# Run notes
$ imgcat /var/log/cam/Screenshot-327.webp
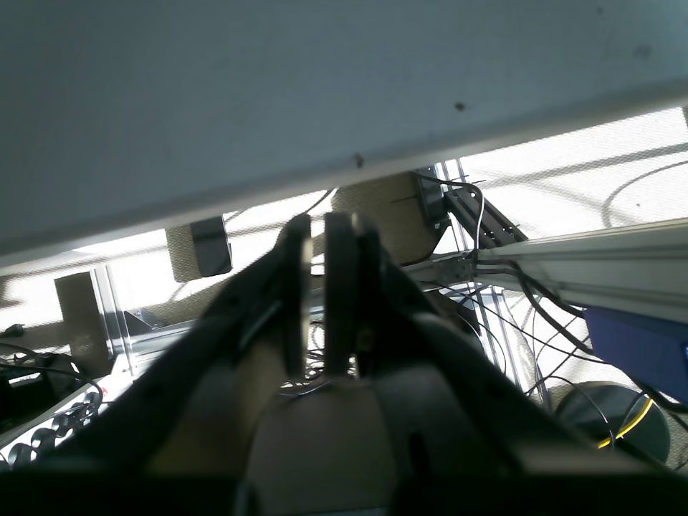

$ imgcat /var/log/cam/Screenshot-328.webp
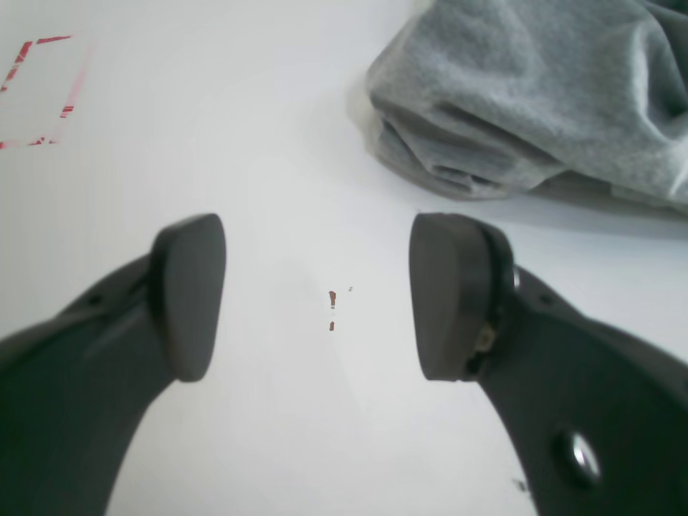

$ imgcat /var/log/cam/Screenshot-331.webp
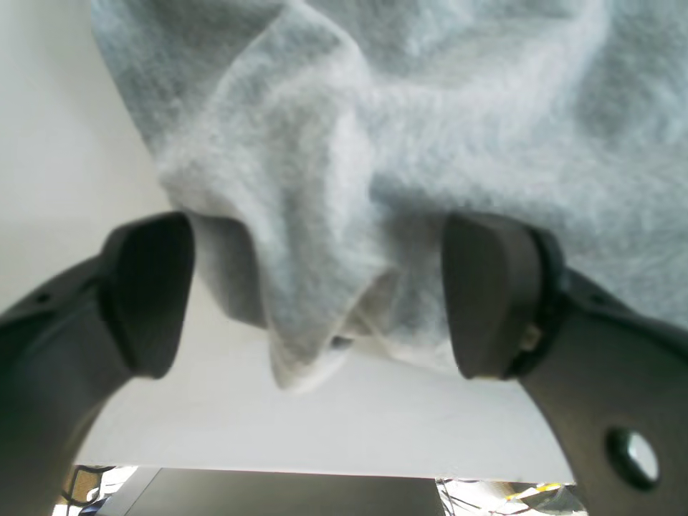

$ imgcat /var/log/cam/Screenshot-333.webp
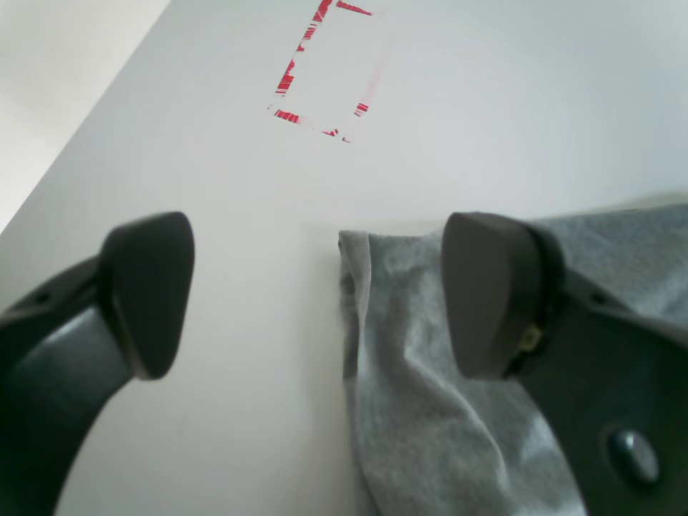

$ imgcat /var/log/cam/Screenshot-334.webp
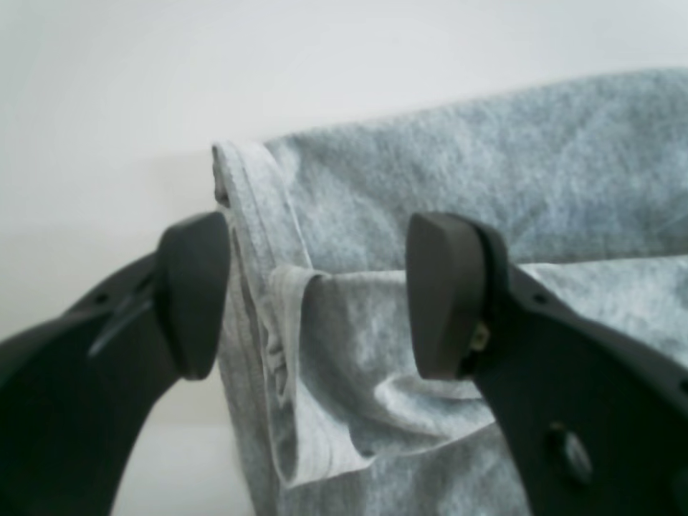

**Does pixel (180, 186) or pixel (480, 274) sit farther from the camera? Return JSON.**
{"estimate": "pixel (180, 186)"}

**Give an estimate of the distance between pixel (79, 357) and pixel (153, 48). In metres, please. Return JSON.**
{"estimate_m": 0.143}

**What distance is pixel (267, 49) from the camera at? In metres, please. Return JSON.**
{"estimate_m": 0.155}

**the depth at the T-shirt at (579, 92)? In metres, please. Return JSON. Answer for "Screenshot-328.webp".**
{"estimate_m": 0.213}

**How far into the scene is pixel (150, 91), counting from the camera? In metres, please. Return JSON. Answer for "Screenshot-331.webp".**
{"estimate_m": 0.120}

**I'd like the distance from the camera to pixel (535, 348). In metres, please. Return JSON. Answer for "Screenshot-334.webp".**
{"estimate_m": 0.072}

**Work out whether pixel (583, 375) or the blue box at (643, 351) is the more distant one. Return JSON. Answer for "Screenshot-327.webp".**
{"estimate": "pixel (583, 375)"}

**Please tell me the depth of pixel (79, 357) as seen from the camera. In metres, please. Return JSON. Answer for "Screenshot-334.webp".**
{"estimate_m": 0.063}

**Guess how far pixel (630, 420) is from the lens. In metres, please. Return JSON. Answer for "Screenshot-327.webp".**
{"estimate_m": 0.848}

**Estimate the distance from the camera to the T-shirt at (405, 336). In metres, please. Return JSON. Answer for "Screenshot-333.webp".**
{"estimate_m": 0.269}

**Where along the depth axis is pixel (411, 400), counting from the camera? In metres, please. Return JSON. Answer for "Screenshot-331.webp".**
{"estimate_m": 0.164}

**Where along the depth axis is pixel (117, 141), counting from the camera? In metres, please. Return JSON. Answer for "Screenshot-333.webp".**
{"estimate_m": 0.322}

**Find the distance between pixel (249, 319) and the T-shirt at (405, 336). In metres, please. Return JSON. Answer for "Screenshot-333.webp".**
{"estimate_m": 0.110}

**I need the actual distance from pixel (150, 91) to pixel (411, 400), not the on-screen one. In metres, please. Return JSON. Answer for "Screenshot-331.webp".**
{"estimate_m": 0.150}

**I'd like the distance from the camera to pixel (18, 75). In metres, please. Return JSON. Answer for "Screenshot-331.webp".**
{"estimate_m": 0.156}

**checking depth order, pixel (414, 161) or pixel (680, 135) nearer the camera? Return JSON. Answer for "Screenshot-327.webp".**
{"estimate": "pixel (414, 161)"}

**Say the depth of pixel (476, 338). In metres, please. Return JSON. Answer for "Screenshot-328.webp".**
{"estimate_m": 0.082}

